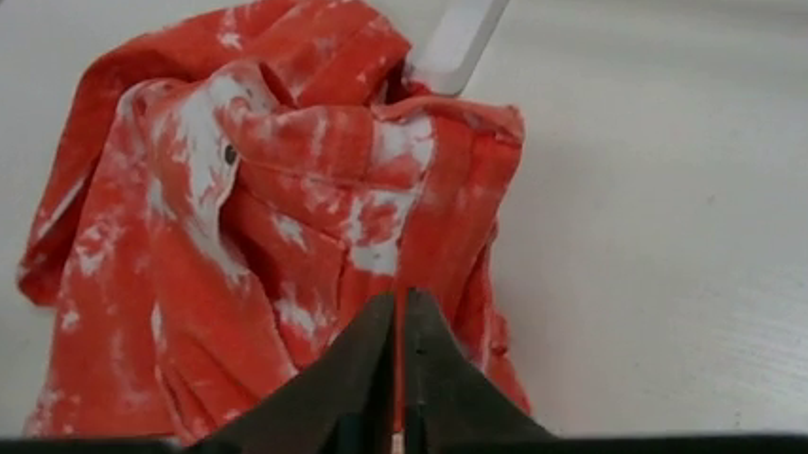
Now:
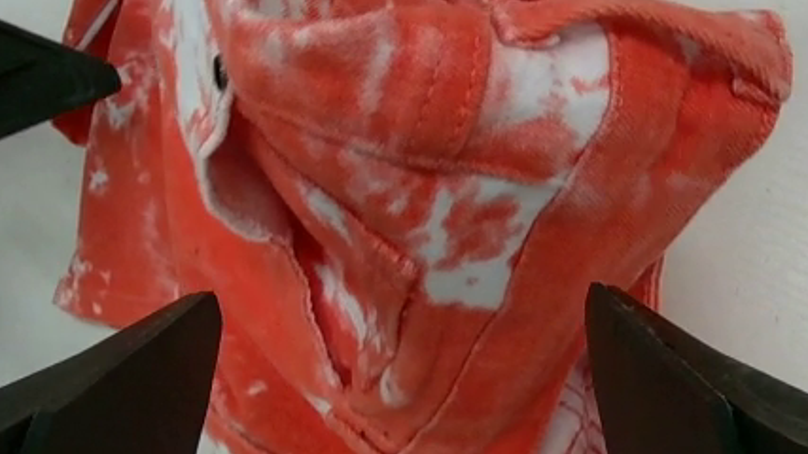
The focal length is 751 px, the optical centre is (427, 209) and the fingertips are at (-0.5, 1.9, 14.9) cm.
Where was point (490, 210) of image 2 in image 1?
[381, 211]
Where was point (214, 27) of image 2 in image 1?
[226, 131]
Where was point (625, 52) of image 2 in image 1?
[439, 123]
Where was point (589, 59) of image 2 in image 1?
[422, 127]
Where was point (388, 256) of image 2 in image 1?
[329, 241]
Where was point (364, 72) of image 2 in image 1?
[312, 135]
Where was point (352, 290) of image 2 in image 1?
[302, 303]
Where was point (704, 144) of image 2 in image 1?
[488, 169]
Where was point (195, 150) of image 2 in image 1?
[210, 207]
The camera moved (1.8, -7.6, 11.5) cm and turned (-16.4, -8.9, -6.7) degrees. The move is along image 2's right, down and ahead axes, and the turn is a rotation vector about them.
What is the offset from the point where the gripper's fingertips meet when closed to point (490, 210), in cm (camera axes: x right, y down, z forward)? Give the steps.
Same point in image 1: (381, 211)
Lens distortion: small
Corrected for the turn = (381, 211) rotated by (16.4, 8.9, 6.7) degrees = (512, -9)
Shift in y = -9 − 210 = -219 px
Pixels from centre = -9 − 209 = -218 px
Depth = (focal length × move down − pixels from centre × move ahead) / shift = (751 × (-7.6) − (-218) × 11.5) / (-219) = (-5707.6 − (-2507)) / (-219) = -3200.6 / (-219) = 14.6 cm
Right of the camera = (x − centre x) × depth / focal length = (490 − 427) × 14.6 / 751 = 1.2 cm
Down from the camera = (y − centre y) × depth / focal length = (210 − 209) × 14.6 / 751 = 0.0 cm
Offset = (right, down, depth) − fingertips = (1.2, 0.0, 14.6) − (-0.5, 1.9, 14.9) = (1.7, -1.9, -0.3) cm
Between the fingers? maybe
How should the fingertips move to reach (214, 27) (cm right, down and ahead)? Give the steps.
Same point in image 1: (226, 131)
Lens distortion: small
Corrected for the turn = (226, 131) rotated by (16.4, 8.9, 6.7) degrees = (361, -112)
Shift in x = 361 − 214 = 147 px
Pixels from centre = 361 − 427 = -66 px
Depth = (focal length × move right − pixels from centre × move ahead) / shift = (751 × 1.8 − (-66) × 11.5) / 147 = (1351.8 − (-759)) / 147 = 2110.8 / 147 = 14.4 cm
Right of the camera = (x − centre x) × depth / focal length = (214 − 427) × 14.4 / 751 = -4.1 cm
Down from the camera = (y − centre y) × depth / focal length = (27 − 209) × 14.4 / 751 = -3.5 cm
Offset = (right, down, depth) − fingertips = (-4.1, -3.5, 14.4) − (-0.5, 1.9, 14.9) = (-3.6, -5.4, -0.5) cm
Between the fingers? no
